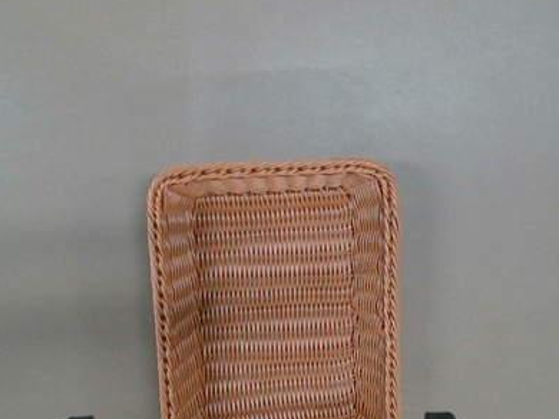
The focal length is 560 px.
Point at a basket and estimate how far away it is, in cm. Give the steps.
Location: (274, 254)
Endpoints: (156, 329), (397, 320)
Span in pixels = sqrt((397 - 156)^2 + (329 - 320)^2) = 241 px
Actual span ≈ 24.1 cm
Distance from the camera = focal length * actual span / span in pixels = 560 * 24.1 / 241 = 56.0 cm
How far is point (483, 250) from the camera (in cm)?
61.4
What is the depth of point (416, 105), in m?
0.591
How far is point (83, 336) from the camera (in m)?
0.610
